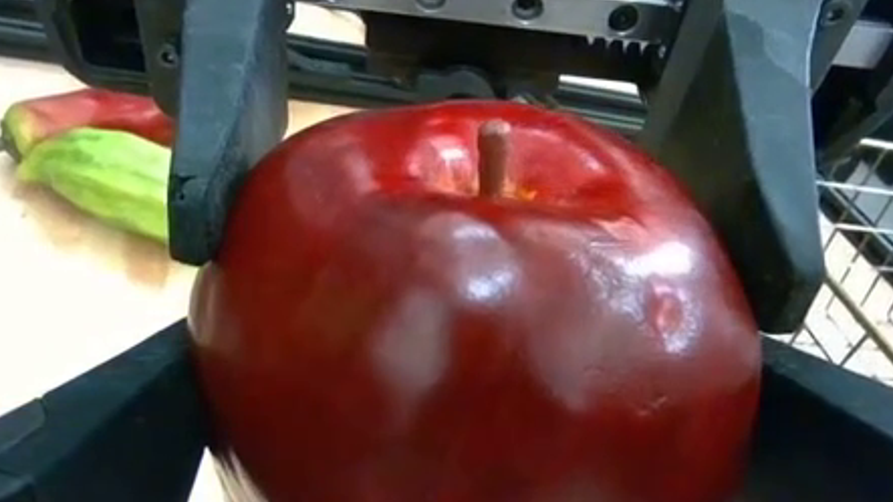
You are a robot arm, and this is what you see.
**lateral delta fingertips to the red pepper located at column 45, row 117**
Close to 21.1 cm left.

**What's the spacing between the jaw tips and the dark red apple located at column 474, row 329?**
roughly 4.6 cm

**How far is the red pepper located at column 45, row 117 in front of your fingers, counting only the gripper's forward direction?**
Around 26.9 cm to go.

